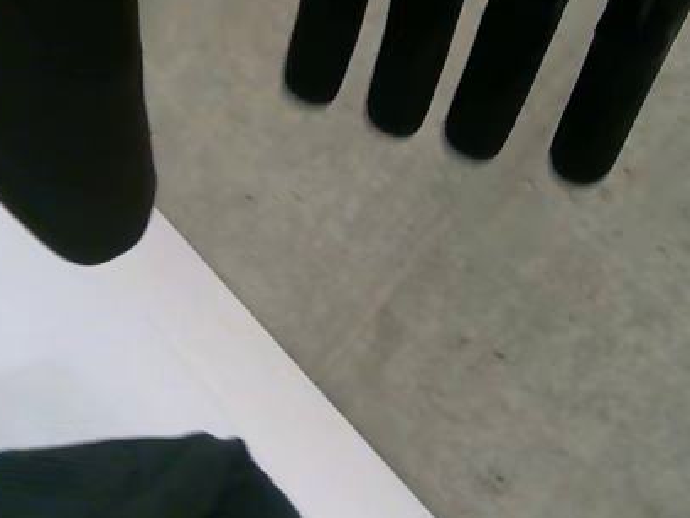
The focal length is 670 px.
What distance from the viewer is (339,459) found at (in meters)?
0.652

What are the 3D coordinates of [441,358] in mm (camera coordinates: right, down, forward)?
(99, 102, 690)

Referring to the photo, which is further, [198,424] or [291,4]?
[291,4]

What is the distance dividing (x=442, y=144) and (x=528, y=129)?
0.091m

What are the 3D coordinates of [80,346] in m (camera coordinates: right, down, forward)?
(-0.212, 0.070, 0.537)

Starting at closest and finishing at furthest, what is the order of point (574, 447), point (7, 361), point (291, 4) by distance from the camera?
point (7, 361) < point (574, 447) < point (291, 4)

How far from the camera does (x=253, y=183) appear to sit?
2.647 ft

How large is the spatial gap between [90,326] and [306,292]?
0.264 m

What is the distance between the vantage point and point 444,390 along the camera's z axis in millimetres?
687

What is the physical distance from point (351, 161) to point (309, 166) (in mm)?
55

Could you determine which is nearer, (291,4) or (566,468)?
(566,468)

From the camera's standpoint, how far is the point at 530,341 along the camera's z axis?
0.649 metres

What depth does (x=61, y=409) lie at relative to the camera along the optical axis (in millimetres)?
467

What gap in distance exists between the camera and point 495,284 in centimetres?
66.7

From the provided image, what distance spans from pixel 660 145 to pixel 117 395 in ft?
1.696

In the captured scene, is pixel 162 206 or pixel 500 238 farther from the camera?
pixel 162 206

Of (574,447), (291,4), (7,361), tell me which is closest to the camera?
(7,361)

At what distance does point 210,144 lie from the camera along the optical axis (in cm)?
84.2

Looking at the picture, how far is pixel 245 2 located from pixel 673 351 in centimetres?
63.0

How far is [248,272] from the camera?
2.637ft

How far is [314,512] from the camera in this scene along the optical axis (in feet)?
1.822

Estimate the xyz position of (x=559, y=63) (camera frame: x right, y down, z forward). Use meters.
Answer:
(0.212, -0.194, 0.647)

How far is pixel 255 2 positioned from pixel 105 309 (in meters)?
0.440
